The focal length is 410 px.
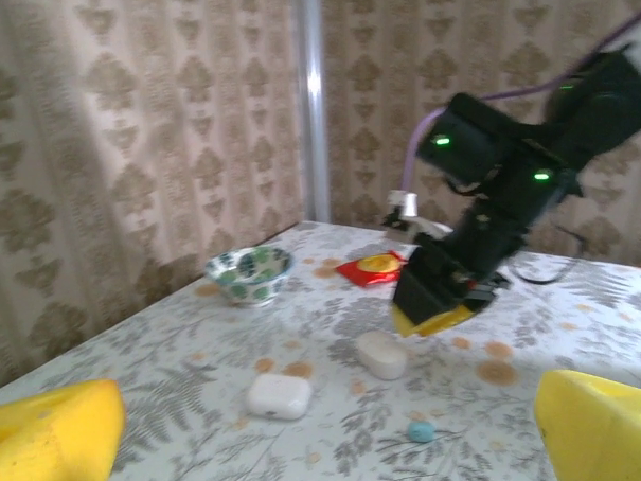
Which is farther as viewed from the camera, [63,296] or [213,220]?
[213,220]

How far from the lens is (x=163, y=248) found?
0.61 m

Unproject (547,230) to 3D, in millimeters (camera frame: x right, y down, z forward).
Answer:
(395, -17, 716)

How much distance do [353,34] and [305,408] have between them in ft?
2.24

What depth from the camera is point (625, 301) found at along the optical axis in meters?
0.53

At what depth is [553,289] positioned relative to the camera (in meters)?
0.56

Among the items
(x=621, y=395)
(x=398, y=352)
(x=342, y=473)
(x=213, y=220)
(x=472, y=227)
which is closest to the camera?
(x=621, y=395)

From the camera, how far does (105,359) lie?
18.33 inches

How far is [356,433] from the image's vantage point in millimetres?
350

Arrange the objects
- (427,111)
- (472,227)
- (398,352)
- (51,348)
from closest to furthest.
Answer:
(472,227), (398,352), (51,348), (427,111)

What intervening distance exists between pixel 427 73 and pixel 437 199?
231 millimetres

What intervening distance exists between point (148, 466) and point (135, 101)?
43.5cm

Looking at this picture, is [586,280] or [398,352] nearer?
[398,352]

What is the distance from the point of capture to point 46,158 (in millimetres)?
456

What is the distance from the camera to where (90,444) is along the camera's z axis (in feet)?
0.25

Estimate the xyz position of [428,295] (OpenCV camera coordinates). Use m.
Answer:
(0.096, 0.049, 0.367)

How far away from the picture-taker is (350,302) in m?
0.56

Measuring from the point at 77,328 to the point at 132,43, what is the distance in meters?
0.37

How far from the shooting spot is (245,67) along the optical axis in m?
0.71

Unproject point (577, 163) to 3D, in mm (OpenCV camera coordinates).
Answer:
(196, -58, 312)

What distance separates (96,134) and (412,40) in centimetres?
54.1

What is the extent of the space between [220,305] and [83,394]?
507 mm
